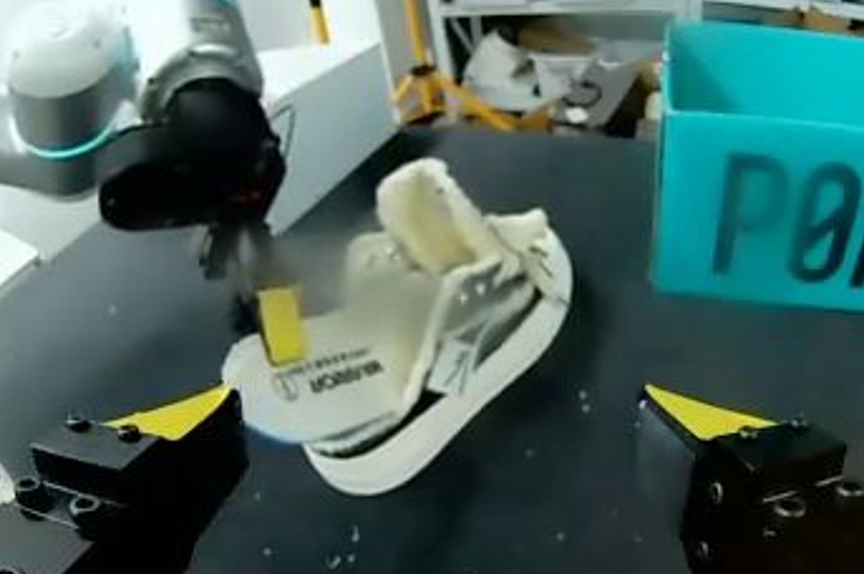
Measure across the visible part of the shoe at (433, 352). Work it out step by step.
True span ≈ 12.1 cm
Opposite edges: (345, 273), (487, 401)
Span in pixels = sqrt((487 - 345)^2 + (401 - 273)^2) = 191 px
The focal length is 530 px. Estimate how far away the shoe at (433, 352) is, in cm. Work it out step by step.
Distance from the camera = focal length * true span / span in pixels = 530 * 12.1 / 191 = 33.6 cm
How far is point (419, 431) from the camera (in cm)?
28.8
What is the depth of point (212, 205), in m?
0.294
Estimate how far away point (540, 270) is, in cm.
37.0
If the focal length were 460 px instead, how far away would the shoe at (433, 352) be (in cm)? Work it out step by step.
Distance from the camera = focal length * true span / span in pixels = 460 * 12.1 / 191 = 29.1 cm
